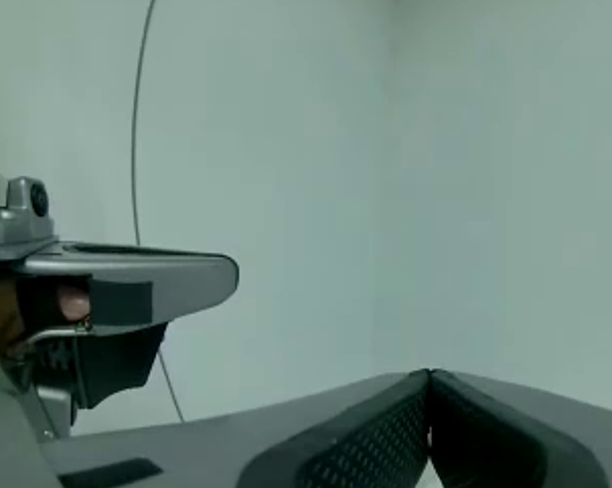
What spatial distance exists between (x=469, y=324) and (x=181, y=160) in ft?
2.713

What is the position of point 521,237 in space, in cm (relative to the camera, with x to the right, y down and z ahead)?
(55.8, -1.0, 67.1)

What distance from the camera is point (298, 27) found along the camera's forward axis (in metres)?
0.762

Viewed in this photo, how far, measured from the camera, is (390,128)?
102.5 centimetres

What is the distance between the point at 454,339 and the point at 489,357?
4.65 inches

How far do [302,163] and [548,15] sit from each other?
2.850 feet

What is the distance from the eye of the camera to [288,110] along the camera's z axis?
77.7cm

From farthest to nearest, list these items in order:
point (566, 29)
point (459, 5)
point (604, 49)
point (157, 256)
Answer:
point (459, 5), point (566, 29), point (604, 49), point (157, 256)

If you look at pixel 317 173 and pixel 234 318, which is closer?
pixel 234 318

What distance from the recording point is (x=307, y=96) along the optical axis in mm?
808

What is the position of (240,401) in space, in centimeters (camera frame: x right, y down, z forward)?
(-16.8, 35.9, 71.5)

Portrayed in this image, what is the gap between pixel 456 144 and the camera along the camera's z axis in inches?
32.46

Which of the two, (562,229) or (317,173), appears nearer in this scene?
(562,229)

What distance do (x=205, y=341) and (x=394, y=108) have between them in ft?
3.023

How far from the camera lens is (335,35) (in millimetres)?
851

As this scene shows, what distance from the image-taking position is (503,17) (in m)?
0.690

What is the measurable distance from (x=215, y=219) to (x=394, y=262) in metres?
0.582

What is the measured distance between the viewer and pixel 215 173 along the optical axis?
0.671 meters

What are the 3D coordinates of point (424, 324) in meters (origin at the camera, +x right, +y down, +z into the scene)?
(0.356, 0.263, 0.904)

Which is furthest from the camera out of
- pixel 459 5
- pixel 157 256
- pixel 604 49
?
pixel 459 5

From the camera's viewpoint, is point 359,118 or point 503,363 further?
point 359,118

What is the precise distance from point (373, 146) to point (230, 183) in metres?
0.536

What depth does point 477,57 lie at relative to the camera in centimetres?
76.7
